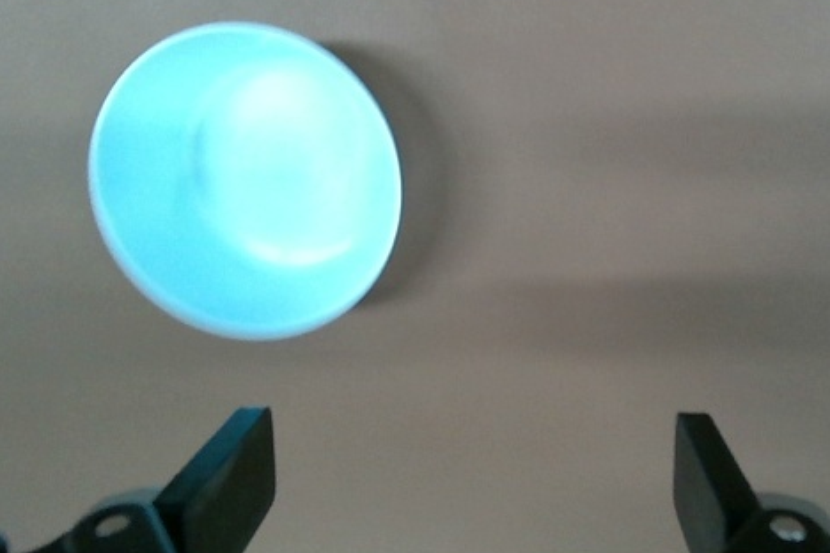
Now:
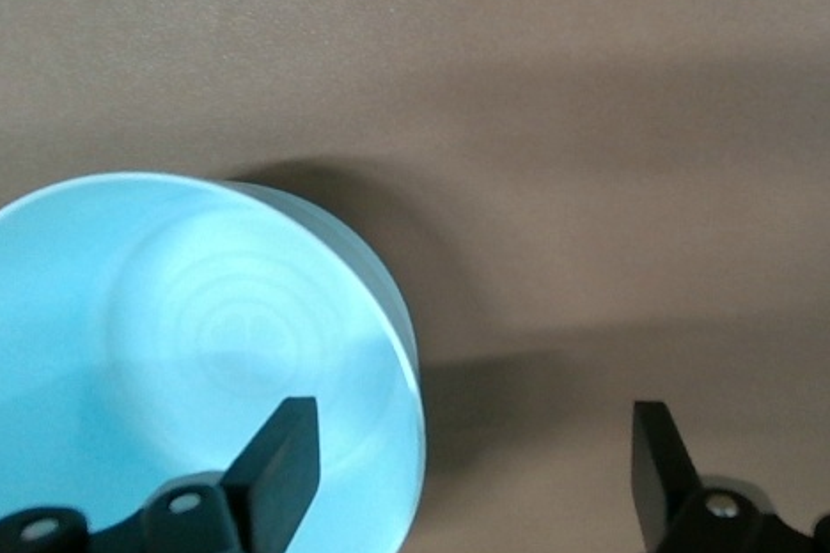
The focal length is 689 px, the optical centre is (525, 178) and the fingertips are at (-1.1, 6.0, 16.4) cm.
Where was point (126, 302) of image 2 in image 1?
[213, 123]
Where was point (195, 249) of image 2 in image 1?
[273, 91]
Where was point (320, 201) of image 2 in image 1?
[366, 79]
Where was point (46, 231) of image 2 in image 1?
[185, 63]
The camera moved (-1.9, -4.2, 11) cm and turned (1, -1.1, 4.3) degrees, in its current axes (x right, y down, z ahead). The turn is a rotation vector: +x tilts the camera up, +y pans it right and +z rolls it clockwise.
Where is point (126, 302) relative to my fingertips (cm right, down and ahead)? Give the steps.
Same point in image 1: (213, 123)
Lens distortion: small
Corrected for the turn = (213, 123) rotated by (-1, 1.1, -4.3) degrees = (226, 158)
Parallax in y = 158 - 302 = -144 px
Pixels from centre = 158 - 178 = -20 px
Depth = (focal length · move down - pixels from centre · move ahead) / parallax = (689 · (-4.2) - (-20) · 11) / (-144) = (-2893.8 - (-220)) / (-144) = -2673.8 / (-144) = 18.6 cm
Right of the camera = (x - centre x) · depth / focal length = (126 - 525) · 18.6 / 689 = -10.8 cm
Down from the camera = (y - centre y) · depth / focal length = (302 - 178) · 18.6 / 689 = 3.3 cm
From the fingertips = (right, down, depth) - fingertips = (-10.8, 3.3, 18.6) - (-1.1, 6.0, 16.4) = (-9.7, -2.7, 2.2) cm
Would the fingertips close on that exact spot? no
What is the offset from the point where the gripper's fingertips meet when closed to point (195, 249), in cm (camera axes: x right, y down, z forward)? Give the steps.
Same point in image 1: (273, 91)
Lens distortion: small
Corrected for the turn = (273, 91) rotated by (-1, 1.1, -4.3) degrees = (283, 122)
Parallax in y = 122 - 249 = -127 px
Pixels from centre = 122 - 178 = -56 px
Depth = (focal length · move down - pixels from centre · move ahead) / parallax = (689 · (-4.2) - (-56) · 11) / (-127) = (-2893.8 - (-616)) / (-127) = -2277.8 / (-127) = 17.9 cm
Right of the camera = (x - centre x) · depth / focal length = (195 - 525) · 17.9 / 689 = -8.6 cm
Down from the camera = (y - centre y) · depth / focal length = (249 - 178) · 17.9 / 689 = 1.8 cm
From the fingertips = (right, down, depth) - fingertips = (-8.6, 1.8, 17.9) - (-1.1, 6.0, 16.4) = (-7.5, -4.2, 1.5) cm
Would the fingertips close on that exact spot? no
